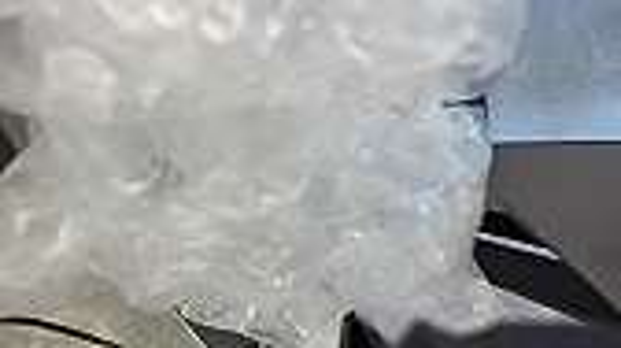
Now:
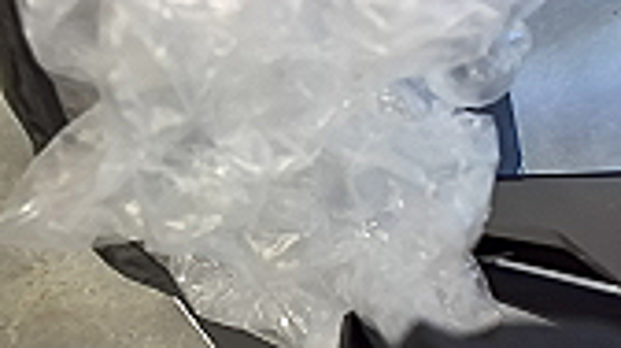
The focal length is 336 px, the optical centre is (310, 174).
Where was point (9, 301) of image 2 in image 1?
out of view
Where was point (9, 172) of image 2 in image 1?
out of view
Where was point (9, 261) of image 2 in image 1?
out of view
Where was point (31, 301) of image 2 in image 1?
out of view
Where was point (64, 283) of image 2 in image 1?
out of view
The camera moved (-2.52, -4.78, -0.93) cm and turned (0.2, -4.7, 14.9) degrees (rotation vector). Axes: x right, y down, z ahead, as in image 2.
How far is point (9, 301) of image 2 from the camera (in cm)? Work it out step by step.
Same point in image 1: out of view, so can't triangulate
Estimated depth ~ 60.9 cm
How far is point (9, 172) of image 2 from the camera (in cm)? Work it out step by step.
Same point in image 1: out of view, so can't triangulate
Estimated depth ~ 59.2 cm
